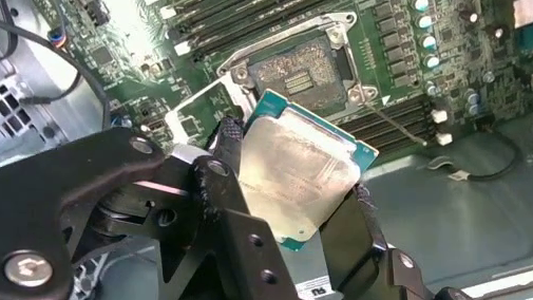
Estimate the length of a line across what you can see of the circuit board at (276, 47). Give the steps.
True size ≈ 32.2 cm
Edge pixels: (67, 47), (532, 47)
Size in pixels = 532 − 67 = 465 px
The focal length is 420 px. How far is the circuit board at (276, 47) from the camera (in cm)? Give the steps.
Depth = focal length × true size ÷ size in pixels = 420 × 32.2 ÷ 465 = 29.1 cm
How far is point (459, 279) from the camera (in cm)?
23.2
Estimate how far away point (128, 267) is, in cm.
38.0
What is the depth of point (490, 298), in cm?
21.6
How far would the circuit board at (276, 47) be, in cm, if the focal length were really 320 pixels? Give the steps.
Depth = focal length × true size ÷ size in pixels = 320 × 32.2 ÷ 465 = 22.2 cm
